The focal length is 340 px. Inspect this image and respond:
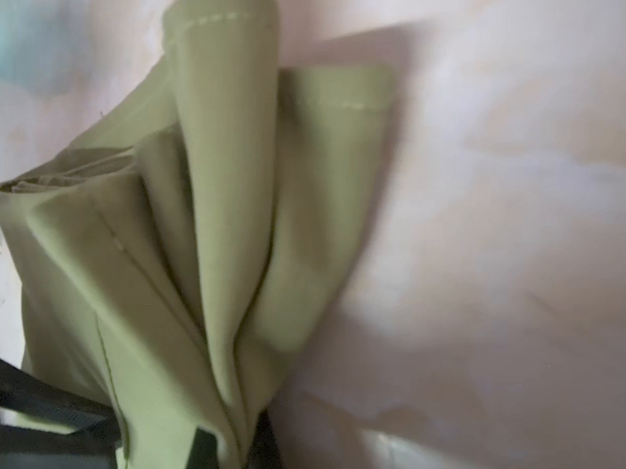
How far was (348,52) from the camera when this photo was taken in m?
0.070

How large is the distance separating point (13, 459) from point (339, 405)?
0.113 metres

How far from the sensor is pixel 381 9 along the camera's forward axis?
6.6 centimetres

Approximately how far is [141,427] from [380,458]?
0.093m

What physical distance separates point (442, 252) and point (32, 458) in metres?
0.143

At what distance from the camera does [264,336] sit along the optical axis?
8.2 centimetres

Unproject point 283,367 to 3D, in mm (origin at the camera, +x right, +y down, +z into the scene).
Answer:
(-8, 30, 85)

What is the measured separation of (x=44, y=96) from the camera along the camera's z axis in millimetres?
183

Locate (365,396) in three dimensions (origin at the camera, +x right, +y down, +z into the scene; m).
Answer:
(0.010, 0.033, 0.080)

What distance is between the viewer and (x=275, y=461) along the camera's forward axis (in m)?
0.071

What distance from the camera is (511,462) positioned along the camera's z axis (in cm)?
6.7

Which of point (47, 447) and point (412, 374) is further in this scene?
point (47, 447)

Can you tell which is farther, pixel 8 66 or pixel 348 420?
pixel 8 66

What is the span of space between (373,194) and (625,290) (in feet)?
0.117

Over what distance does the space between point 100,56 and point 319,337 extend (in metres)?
0.145

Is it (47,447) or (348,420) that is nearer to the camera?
(348,420)

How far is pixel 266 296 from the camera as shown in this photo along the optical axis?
7.9 centimetres

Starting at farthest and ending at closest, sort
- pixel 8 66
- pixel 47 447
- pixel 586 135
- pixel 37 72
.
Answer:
1. pixel 8 66
2. pixel 37 72
3. pixel 47 447
4. pixel 586 135

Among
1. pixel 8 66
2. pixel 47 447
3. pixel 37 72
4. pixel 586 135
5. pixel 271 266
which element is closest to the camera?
pixel 586 135

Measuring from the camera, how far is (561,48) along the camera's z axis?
0.056 metres

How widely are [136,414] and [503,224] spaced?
133 mm

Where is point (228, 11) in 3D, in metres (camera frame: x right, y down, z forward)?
(-0.015, -0.036, 0.056)

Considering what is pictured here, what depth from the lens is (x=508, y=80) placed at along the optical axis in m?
0.059
